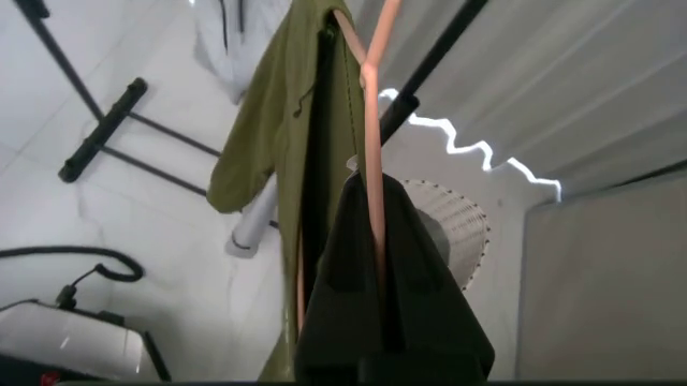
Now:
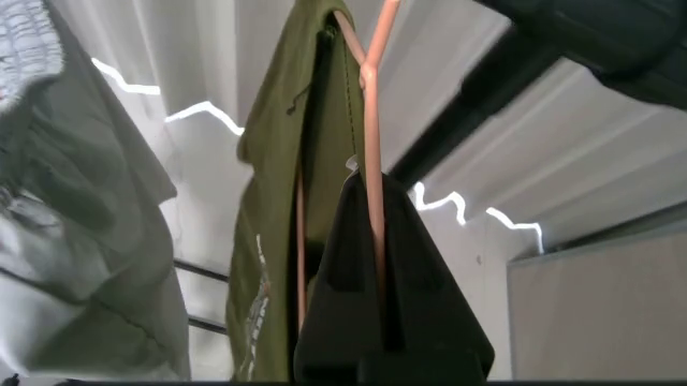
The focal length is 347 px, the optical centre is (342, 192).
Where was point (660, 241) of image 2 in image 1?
[675, 183]
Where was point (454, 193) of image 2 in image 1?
[482, 141]
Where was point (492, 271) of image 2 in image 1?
[510, 216]
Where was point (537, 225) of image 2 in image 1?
[557, 182]
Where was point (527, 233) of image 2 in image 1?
[547, 187]
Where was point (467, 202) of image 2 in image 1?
[494, 150]
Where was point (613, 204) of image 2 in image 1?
[634, 154]
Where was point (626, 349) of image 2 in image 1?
[629, 274]
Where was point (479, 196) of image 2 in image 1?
[504, 146]
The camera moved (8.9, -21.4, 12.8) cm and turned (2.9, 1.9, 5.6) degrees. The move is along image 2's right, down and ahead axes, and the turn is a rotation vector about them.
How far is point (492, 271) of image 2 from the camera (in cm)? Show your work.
In image 1: (510, 216)
Lens distortion: small
Without the rotation = (510, 216) rotated by (-2.9, -1.9, -5.6) degrees = (499, 217)
Disparity in y = 217 - 271 = -54 px
Pixels from centre = 217 - 192 = 25 px
Depth = (focal length × move down - pixels from centre × move ahead) / disparity = (347 × (-21.4) - 25 × 12.8) / (-54) = (-7425.8 - 320) / (-54) = -7745.8 / (-54) = 143.4 cm
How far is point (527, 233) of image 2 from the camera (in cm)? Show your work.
In image 1: (547, 187)
Lens distortion: small
Without the rotation = (547, 187) rotated by (-2.9, -1.9, -5.6) degrees = (531, 185)
Disparity in y = 185 - 233 = -48 px
Pixels from centre = 185 - 192 = -7 px
Depth = (focal length × move down - pixels from centre × move ahead) / disparity = (347 × (-21.4) - (-7) × 12.8) / (-48) = (-7425.8 - (-89.6)) / (-48) = -7336.2 / (-48) = 152.8 cm
